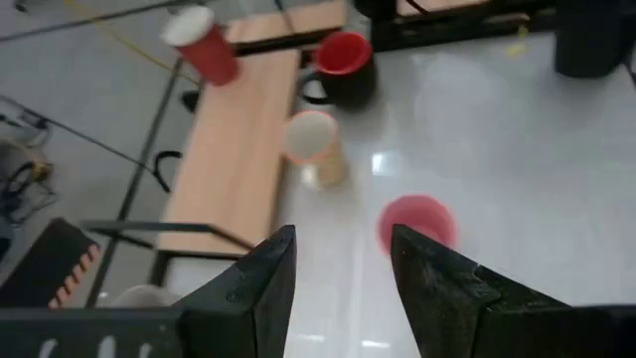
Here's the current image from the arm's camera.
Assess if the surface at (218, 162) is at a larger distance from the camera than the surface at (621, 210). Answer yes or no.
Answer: yes
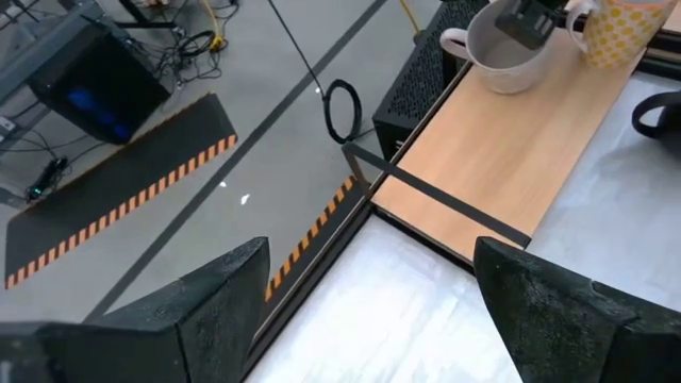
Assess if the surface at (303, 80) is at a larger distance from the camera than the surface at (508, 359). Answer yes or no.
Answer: yes
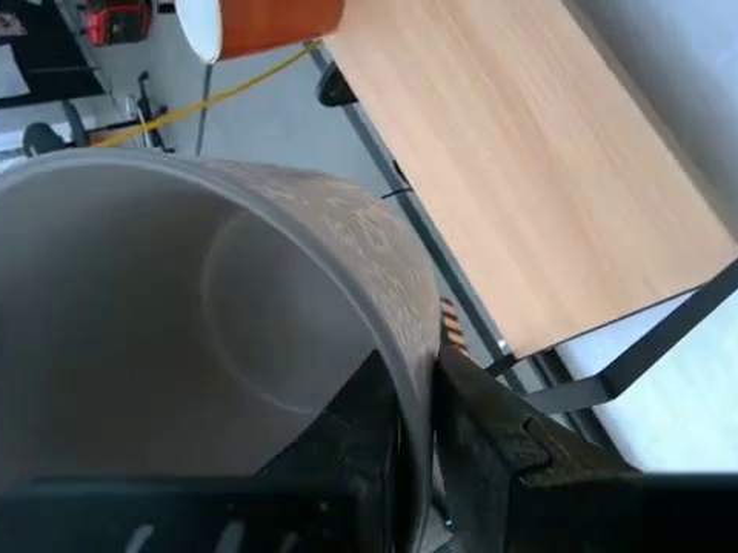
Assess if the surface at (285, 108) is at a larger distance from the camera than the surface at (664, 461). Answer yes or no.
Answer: yes
